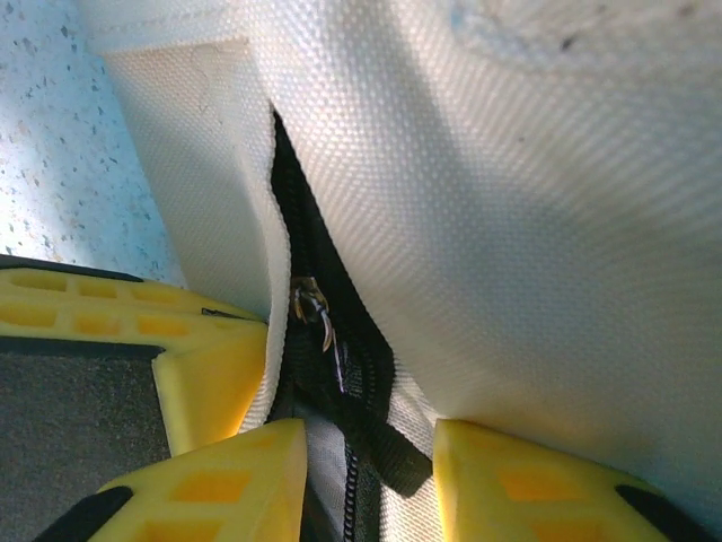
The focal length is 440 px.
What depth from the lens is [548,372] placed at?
0.066 m

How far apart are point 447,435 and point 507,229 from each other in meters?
0.041

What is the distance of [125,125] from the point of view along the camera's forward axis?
0.377 feet

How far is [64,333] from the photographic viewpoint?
79 millimetres

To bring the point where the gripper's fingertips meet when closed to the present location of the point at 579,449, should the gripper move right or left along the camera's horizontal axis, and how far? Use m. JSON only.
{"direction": "right", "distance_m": 0.034}

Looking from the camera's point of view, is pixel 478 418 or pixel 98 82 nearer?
pixel 478 418

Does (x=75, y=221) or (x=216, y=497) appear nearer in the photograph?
(x=216, y=497)

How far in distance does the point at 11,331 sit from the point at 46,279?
0.031 meters

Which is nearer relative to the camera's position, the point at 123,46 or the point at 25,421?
the point at 25,421

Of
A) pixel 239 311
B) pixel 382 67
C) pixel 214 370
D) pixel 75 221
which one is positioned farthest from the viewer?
pixel 75 221

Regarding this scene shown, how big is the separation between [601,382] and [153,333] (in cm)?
8.1

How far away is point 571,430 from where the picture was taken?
0.229 feet

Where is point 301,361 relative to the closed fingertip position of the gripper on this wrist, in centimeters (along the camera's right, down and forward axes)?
(-1.5, -1.5, 0.5)

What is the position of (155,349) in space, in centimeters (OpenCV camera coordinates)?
(-3.8, 1.4, 8.1)

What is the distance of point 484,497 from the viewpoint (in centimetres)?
6.1

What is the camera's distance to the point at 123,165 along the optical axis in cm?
12.1

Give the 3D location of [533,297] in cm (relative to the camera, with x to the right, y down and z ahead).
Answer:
(2.4, 0.3, 6.3)

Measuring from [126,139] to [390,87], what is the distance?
87 mm

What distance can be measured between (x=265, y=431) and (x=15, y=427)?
0.129 ft

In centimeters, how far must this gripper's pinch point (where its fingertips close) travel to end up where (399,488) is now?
1.6

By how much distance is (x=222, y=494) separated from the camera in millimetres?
66

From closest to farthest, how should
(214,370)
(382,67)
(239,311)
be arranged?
(382,67) < (214,370) < (239,311)

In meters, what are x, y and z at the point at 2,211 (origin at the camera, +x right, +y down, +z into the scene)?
(-0.129, -0.023, 0.156)

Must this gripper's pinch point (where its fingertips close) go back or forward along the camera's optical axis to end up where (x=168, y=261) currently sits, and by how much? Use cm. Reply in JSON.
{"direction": "forward", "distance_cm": 3.3}

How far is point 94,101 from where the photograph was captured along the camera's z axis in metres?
0.117

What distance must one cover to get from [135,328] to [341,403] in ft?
0.149

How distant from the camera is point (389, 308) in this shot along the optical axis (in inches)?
3.04
